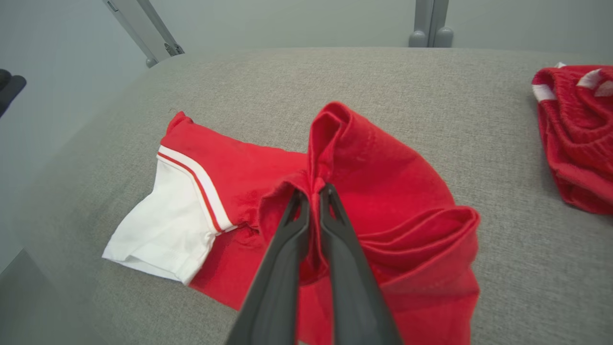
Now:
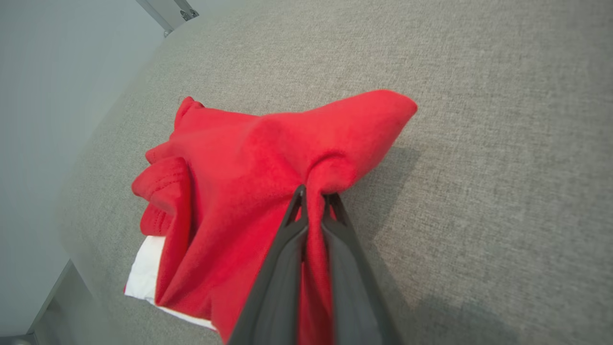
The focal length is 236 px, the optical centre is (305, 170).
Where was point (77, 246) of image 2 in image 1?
[47, 235]
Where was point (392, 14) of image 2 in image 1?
[333, 77]
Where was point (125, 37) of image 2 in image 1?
[108, 58]
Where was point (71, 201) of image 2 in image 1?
[43, 197]
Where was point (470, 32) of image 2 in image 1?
[375, 94]
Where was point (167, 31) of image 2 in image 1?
[151, 60]
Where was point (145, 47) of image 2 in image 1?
[125, 70]
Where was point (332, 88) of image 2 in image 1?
[289, 119]
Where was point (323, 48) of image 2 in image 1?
[285, 93]
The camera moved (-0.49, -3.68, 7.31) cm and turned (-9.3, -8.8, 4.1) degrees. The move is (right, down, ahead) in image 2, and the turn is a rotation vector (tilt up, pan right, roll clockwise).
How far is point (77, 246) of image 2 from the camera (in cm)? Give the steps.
Same point in image 1: (47, 235)
Lens distortion: too large to triangulate
Depth ≈ 27.1 cm
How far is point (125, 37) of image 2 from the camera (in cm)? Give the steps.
Same point in image 1: (108, 58)
Lens distortion: too large to triangulate
Depth ≈ 69.8 cm
